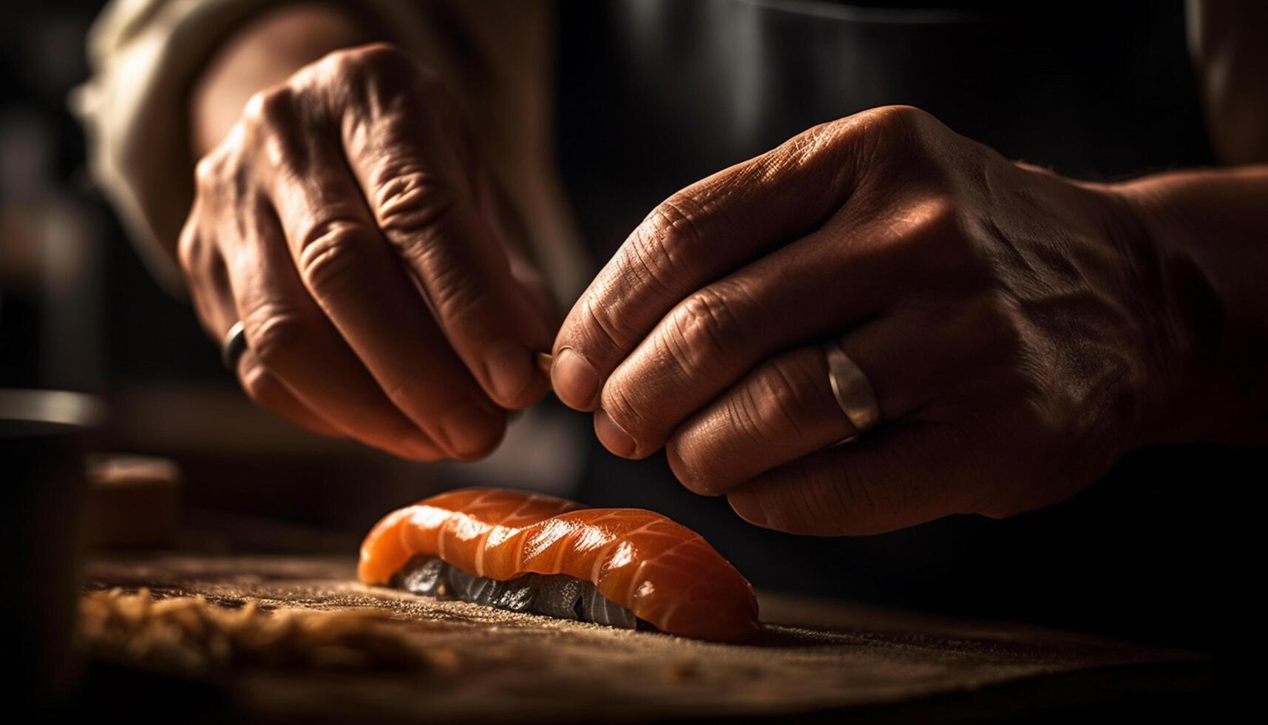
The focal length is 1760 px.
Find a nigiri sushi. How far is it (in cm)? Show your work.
Pixel: (560, 561)
Edge pixels: (369, 535), (753, 595)
Apparent size = sqrt((753 - 369)^2 + (595 - 535)^2) = 389 px
Real size: about 8.2 cm
Distance from the camera = focal length * real size / apparent size = 1760 * 8.2 / 389 = 37.1 cm
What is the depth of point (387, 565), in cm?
41.2
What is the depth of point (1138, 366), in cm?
35.9
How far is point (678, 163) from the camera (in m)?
0.511
